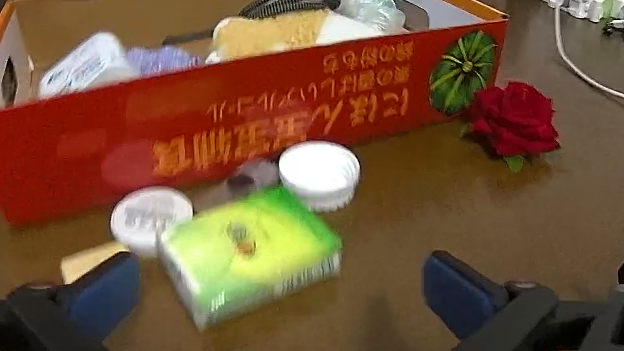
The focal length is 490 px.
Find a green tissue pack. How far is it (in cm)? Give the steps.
Location: (251, 252)
Endpoints: (174, 282), (322, 222)
Apparent span = √((322 - 174)² + (282 - 222)²) = 160 px
True span ≈ 6.6 cm
Distance = focal length × true span / apparent span = 490 × 6.6 / 160 = 20.2 cm
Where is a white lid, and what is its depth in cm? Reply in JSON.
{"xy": [142, 213], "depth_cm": 22.3}
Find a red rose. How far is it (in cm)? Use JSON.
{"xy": [513, 117], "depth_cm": 26.5}
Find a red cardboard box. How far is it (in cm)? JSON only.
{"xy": [74, 152], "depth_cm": 21.4}
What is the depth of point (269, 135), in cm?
25.7
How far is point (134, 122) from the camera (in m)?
0.219
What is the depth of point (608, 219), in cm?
22.4
